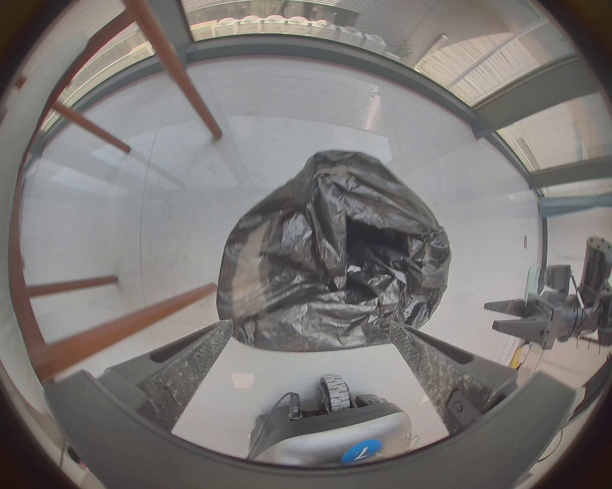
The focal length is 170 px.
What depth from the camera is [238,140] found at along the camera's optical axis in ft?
1.282

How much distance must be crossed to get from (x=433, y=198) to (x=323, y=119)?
470 mm

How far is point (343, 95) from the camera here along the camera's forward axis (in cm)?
43.9

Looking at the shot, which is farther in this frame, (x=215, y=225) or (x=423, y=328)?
(x=423, y=328)

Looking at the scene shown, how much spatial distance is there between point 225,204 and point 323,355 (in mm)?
514

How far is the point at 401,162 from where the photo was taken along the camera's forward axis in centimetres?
47.4

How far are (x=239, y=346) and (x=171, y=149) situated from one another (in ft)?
1.981

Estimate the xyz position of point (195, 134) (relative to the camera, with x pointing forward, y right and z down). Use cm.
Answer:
(36.7, -31.9, -31.7)

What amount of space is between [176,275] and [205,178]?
0.272 m

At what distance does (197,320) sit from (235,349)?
0.136 m

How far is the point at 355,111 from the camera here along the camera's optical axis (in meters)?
0.446

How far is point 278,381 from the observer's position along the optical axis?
423mm

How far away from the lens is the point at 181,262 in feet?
1.227

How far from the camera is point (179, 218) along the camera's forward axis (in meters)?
0.370

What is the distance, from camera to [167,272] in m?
0.366

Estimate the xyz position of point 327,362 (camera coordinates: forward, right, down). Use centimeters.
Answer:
(44.7, 6.7, 36.8)

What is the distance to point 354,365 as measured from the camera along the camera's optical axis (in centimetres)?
46.3

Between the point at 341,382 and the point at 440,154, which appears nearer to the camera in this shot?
the point at 341,382

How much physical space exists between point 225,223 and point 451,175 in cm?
85.1

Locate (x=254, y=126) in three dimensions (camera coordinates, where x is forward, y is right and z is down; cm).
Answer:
(39.7, -14.5, -33.3)

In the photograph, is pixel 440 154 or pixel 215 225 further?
pixel 440 154
